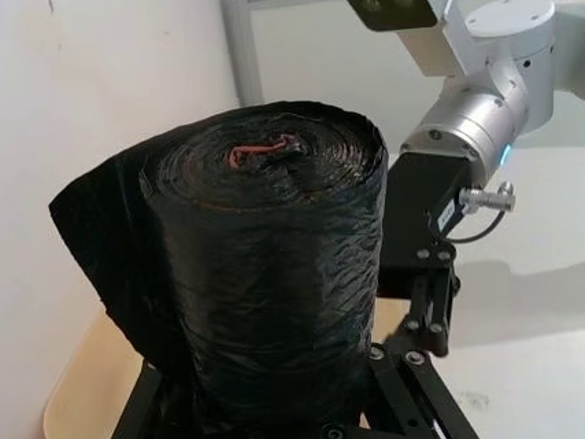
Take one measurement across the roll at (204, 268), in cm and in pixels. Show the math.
Real size ~ 5.9 cm
Opposite edges: (88, 277), (378, 257)
Size in the image = sqrt((378 - 88)**2 + (277 - 257)**2) = 291 px
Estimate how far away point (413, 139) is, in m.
0.333
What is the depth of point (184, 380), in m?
0.133
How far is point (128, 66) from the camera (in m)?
0.554
